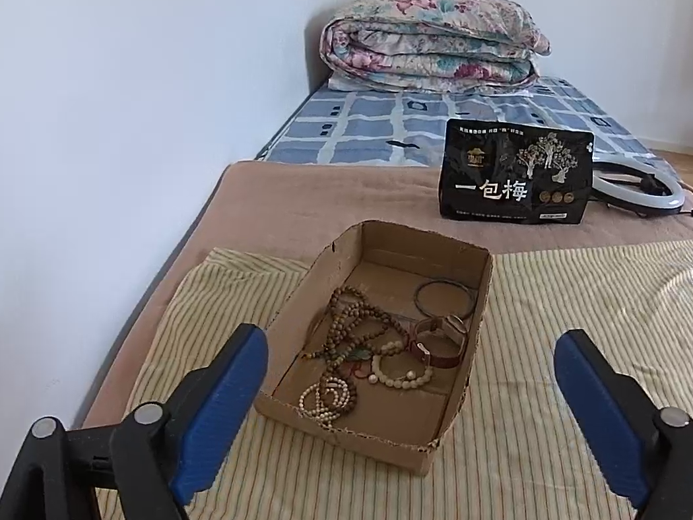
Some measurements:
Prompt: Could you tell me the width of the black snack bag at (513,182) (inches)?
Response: 5.9 inches.

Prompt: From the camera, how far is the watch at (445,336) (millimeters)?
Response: 414 millimeters.

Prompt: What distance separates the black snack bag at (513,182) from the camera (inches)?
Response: 23.4 inches.

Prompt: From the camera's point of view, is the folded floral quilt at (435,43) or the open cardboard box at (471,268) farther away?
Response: The folded floral quilt.

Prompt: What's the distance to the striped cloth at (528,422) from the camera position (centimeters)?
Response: 33.1 centimeters.

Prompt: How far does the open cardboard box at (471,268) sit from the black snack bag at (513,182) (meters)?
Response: 0.188 meters.

